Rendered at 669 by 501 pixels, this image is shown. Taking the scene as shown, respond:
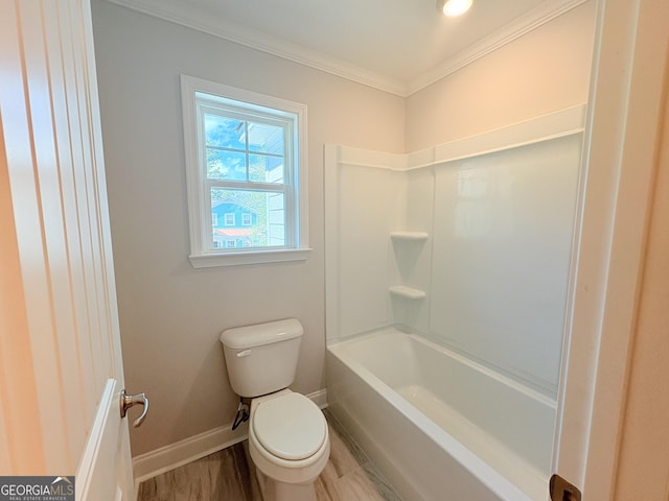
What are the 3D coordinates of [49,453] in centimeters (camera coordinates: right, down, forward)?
(-32, 23, 30)

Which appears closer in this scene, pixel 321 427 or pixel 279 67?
pixel 321 427

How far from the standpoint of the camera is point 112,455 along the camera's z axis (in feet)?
1.89

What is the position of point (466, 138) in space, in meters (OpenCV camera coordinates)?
(0.84, -0.72, 1.74)

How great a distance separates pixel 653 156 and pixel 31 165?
0.73 metres

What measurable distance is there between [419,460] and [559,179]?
152cm

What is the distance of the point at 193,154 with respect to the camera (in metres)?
1.44

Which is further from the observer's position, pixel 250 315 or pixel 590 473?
pixel 250 315

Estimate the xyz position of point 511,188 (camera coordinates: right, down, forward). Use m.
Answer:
(1.00, -0.35, 1.55)

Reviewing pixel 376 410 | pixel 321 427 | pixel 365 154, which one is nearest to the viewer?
pixel 321 427

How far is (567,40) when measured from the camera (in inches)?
51.3

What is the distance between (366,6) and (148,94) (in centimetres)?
116

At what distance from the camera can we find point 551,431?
4.65 ft

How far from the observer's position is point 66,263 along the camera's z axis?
401 millimetres

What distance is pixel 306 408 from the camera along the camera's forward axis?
1412 millimetres

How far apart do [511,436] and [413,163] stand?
1.88m

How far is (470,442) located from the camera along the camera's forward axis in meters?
1.61

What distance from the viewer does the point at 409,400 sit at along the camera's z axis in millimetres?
1972

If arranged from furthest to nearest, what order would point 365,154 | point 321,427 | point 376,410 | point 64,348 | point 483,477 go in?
point 365,154 > point 376,410 > point 321,427 > point 483,477 > point 64,348

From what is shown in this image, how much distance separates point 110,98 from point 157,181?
394 millimetres

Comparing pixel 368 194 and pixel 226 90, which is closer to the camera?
pixel 226 90

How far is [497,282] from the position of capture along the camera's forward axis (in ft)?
5.44

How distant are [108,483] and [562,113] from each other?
2.05 m
